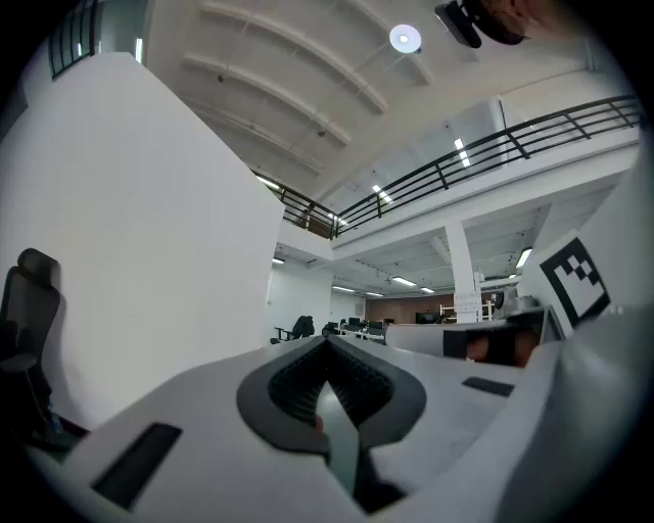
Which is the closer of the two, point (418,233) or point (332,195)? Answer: point (418,233)
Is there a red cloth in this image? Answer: no
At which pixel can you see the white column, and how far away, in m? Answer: (463,272), 1.44 m
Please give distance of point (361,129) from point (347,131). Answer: 0.42 m
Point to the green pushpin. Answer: I can't spot any green pushpin.
